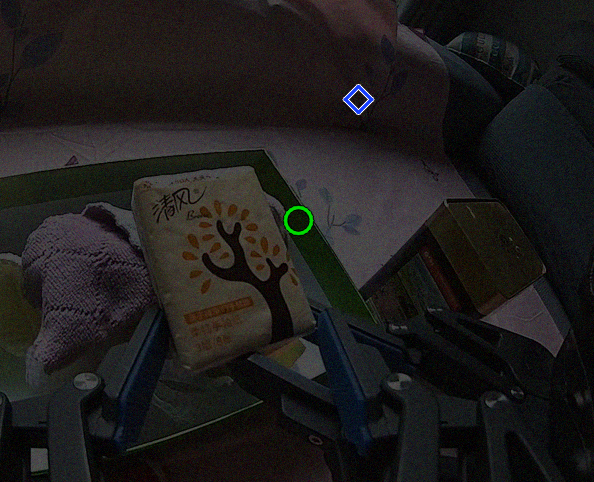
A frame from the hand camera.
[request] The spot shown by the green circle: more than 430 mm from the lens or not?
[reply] no
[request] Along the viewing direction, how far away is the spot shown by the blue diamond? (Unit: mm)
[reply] 571
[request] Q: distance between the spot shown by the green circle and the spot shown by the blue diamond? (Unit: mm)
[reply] 380
